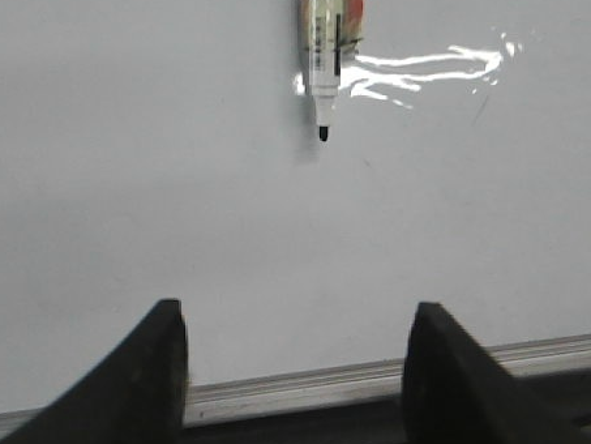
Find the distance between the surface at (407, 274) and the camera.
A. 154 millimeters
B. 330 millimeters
B. 330 millimeters
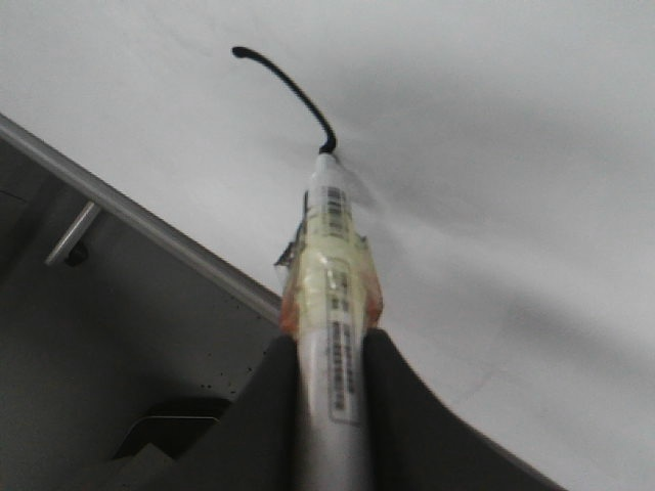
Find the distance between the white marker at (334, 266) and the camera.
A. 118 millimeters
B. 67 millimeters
A. 118 millimeters
